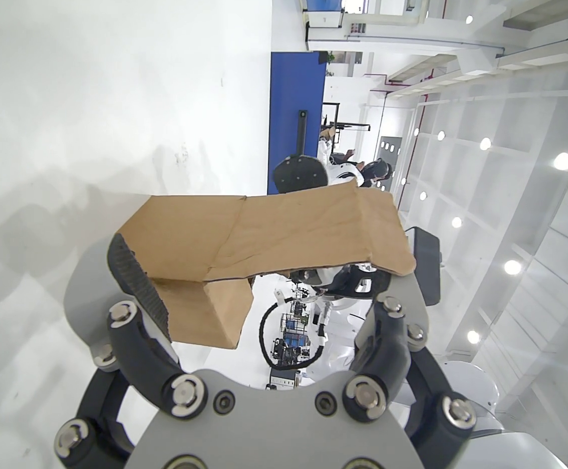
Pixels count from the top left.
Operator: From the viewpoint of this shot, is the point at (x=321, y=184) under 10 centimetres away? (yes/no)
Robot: no
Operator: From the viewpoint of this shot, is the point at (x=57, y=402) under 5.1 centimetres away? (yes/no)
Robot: no
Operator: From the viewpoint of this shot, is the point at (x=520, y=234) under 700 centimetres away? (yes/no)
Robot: yes
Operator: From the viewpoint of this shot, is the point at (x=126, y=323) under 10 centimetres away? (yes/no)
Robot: yes
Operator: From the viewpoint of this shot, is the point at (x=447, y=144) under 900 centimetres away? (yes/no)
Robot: yes
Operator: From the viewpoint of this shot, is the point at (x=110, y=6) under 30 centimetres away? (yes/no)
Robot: yes
